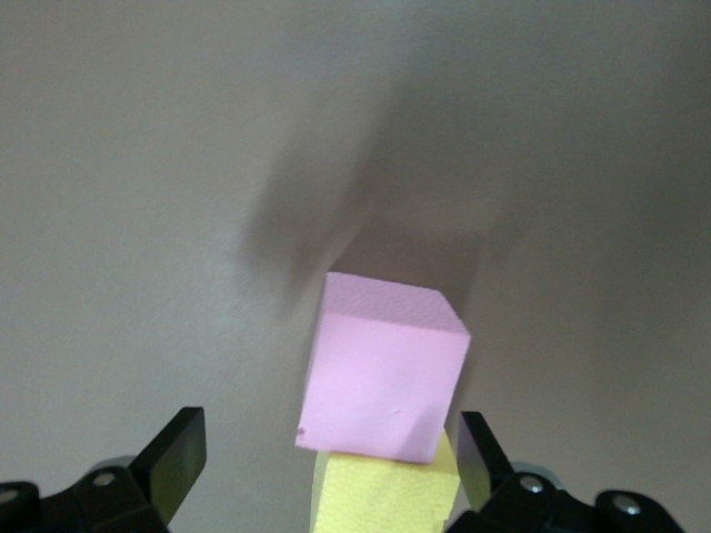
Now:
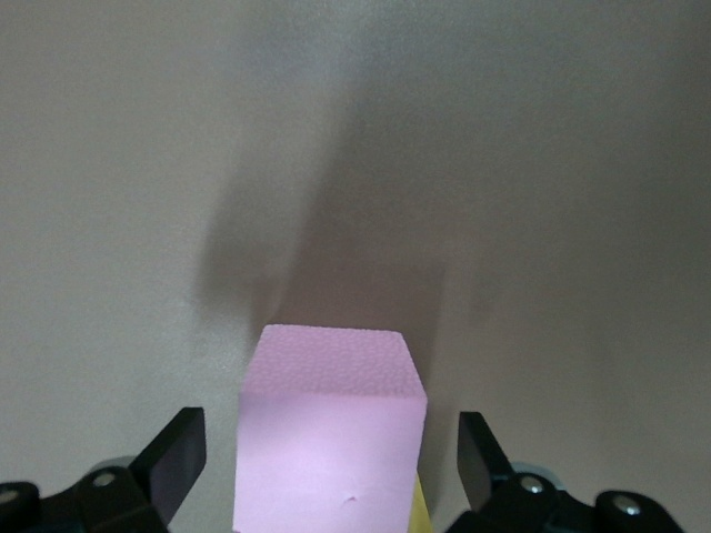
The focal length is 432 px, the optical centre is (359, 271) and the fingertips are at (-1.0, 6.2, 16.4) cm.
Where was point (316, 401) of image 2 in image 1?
[381, 328]
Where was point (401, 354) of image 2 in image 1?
[444, 305]
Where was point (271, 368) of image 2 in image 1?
[343, 301]
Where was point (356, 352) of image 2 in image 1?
[407, 299]
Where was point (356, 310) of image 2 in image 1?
[404, 268]
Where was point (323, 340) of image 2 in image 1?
[378, 288]
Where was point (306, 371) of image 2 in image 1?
[371, 307]
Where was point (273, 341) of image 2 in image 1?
[338, 283]
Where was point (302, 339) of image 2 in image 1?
[361, 285]
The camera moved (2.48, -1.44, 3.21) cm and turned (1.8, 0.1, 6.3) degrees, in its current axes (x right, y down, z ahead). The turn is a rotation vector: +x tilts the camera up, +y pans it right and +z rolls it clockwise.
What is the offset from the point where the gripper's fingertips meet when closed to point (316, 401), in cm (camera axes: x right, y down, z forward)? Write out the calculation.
Match in image 1: (381, 328)
Lens distortion: small
Without the rotation = (381, 328) rotated by (-1.8, -0.1, -6.3) degrees = (387, 339)
Shift in x = 387 - 316 = 71 px
Pixels from centre = 387 - 359 = 28 px
Depth = (focal length * move right - pixels from centre * move ahead) / shift = (432 * 2.48 - 28 * 3.21) / 71 = (1071.36 - 89.88) / 71 = 981.48 / 71 = 13.8 cm
Right of the camera = (x - centre x) * depth / focal length = (316 - 359) * 13.8 / 432 = -1.4 cm
Down from the camera = (y - centre y) * depth / focal length = (401 - 271) * 13.8 / 432 = 4.2 cm
From the fingertips = (right, down, depth) - fingertips = (-1.4, 4.2, 13.8) - (-1.0, 6.2, 16.4) = (-0.4, -2.0, -2.6) cm
Between the fingers? no
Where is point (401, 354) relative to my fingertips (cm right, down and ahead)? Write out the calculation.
Match in image 1: (444, 305)
Lens distortion: small
Without the rotation = (444, 305) rotated by (-1.8, -0.1, -6.3) degrees = (447, 309)
Shift in x = 447 - 401 = 46 px
Pixels from centre = 447 - 359 = 88 px
Depth = (focal length * move right - pixels from centre * move ahead) / shift = (432 * 2.48 - 88 * 3.21) / 46 = (1071.36 - 282.48) / 46 = 788.88 / 46 = 17.1 cm
Right of the camera = (x - centre x) * depth / focal length = (401 - 359) * 17.1 / 432 = 1.7 cm
Down from the camera = (y - centre y) * depth / focal length = (354 - 271) * 17.1 / 432 = 3.3 cm
From the fingertips = (right, down, depth) - fingertips = (1.7, 3.3, 17.1) - (-1.0, 6.2, 16.4) = (2.7, -2.9, 0.7) cm
Between the fingers? no
